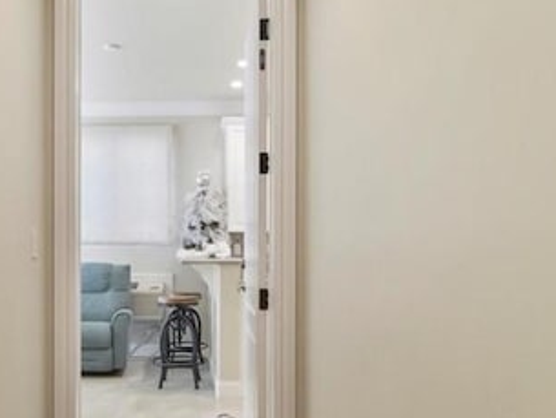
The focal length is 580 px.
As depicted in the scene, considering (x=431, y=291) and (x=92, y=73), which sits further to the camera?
(x=92, y=73)

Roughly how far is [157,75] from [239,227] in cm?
184

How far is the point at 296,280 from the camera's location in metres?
2.41

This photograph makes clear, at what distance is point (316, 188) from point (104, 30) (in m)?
2.59

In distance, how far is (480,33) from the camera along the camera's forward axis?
111cm

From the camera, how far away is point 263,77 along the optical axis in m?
2.62

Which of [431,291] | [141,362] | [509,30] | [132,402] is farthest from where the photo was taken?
[141,362]

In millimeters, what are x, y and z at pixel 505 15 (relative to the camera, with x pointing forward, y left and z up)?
(1028, -347, 301)

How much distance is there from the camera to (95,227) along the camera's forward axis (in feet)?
20.7

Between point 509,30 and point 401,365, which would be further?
point 401,365

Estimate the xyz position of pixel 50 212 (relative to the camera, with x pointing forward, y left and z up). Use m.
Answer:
(2.26, 0.94, -0.01)

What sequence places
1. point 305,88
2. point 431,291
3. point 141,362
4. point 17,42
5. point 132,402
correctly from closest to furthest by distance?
point 431,291, point 17,42, point 305,88, point 132,402, point 141,362

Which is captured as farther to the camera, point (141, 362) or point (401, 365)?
point (141, 362)

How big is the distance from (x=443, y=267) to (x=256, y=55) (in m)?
1.71

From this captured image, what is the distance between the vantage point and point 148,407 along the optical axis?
3.77m

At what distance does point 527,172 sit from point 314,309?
139 centimetres

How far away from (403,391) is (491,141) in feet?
2.11

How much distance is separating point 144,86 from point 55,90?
142 inches

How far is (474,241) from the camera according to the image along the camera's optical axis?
110 cm

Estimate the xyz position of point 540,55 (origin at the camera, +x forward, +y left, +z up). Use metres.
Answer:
(0.93, -0.36, 0.21)

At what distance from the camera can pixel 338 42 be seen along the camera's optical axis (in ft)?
6.64

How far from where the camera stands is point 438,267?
1244 millimetres

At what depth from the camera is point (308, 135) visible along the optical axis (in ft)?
7.83
